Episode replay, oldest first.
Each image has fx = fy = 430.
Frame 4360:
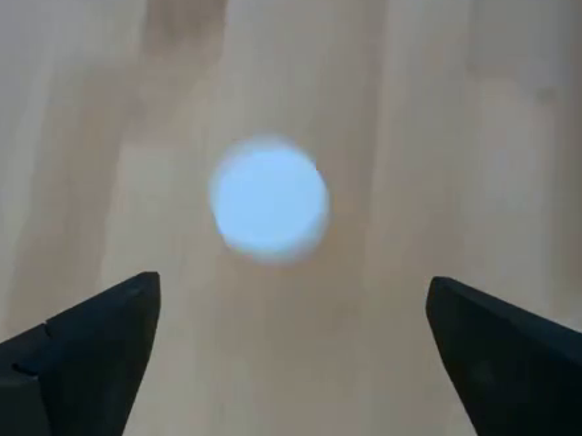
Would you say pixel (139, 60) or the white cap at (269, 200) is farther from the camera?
pixel (139, 60)
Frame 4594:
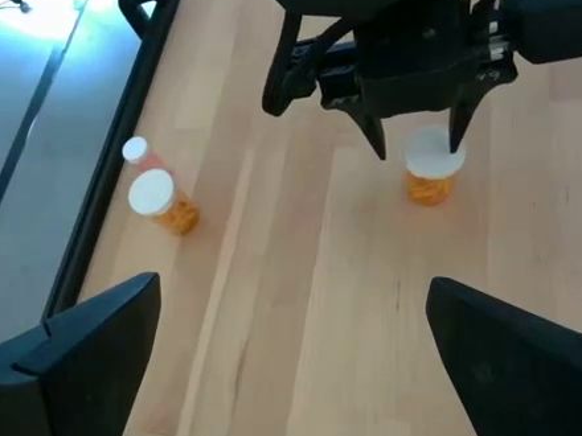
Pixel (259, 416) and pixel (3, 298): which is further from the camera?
pixel (3, 298)
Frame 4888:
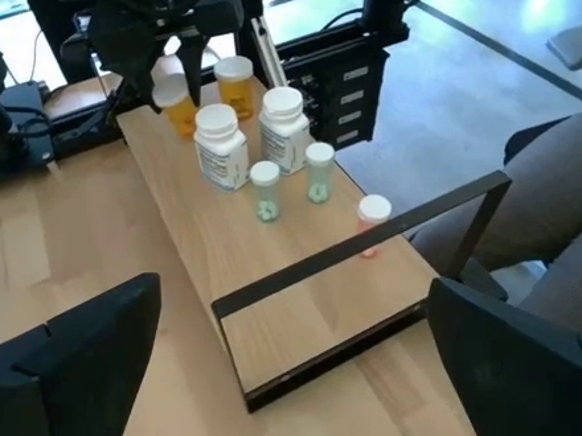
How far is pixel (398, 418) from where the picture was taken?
approximately 35.4 centimeters
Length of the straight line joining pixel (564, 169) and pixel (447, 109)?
approximately 132.4 centimeters
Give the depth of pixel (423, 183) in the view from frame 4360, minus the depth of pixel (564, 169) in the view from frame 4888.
-41.7 centimeters
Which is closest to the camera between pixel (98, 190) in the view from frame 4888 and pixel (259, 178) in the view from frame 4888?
pixel (259, 178) in the view from frame 4888
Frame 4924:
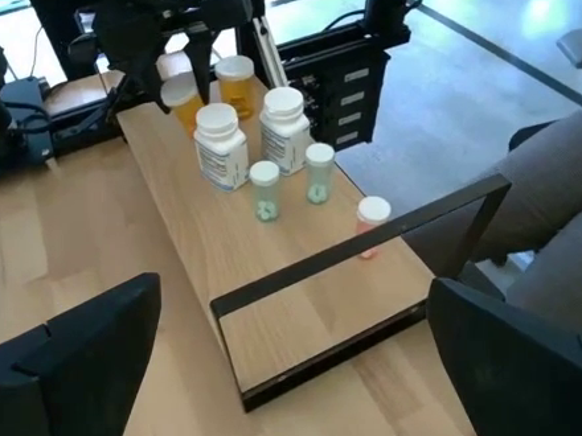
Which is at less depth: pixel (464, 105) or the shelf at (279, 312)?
the shelf at (279, 312)
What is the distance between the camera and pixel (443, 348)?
approximately 10.1 centimeters
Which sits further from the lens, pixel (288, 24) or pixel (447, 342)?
pixel (288, 24)
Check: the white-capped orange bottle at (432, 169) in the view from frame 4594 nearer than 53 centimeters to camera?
yes
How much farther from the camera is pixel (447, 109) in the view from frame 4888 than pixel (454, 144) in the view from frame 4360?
164.7 centimeters
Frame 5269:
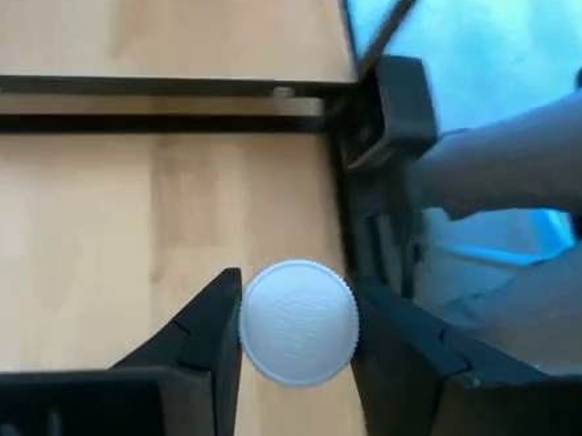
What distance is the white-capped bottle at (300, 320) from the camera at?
approximately 8.9 centimeters
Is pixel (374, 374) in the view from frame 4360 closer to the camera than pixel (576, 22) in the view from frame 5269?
yes
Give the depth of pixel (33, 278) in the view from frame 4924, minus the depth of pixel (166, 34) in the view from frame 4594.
-10.9 centimeters
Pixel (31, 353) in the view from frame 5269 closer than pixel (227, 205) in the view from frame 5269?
yes
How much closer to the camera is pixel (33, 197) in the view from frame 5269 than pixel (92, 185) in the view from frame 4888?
33.2 centimeters
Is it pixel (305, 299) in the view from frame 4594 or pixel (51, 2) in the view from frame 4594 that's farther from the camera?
pixel (51, 2) in the view from frame 4594
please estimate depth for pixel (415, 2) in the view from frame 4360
approximately 25.3 centimeters
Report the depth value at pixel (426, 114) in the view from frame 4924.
approximately 187.8 centimeters
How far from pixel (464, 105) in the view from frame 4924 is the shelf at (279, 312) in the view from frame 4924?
approximately 182.1 centimeters
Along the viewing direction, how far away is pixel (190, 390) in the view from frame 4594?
approximately 37.2 centimeters
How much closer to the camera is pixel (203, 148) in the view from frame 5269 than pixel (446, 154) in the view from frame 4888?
147.6 centimeters
